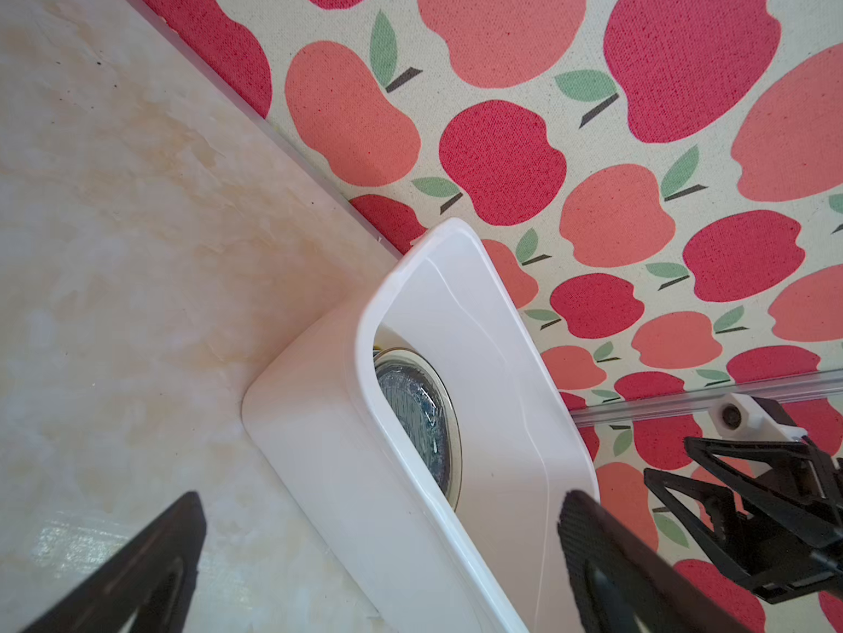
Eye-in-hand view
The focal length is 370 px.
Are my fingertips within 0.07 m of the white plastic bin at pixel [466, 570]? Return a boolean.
False

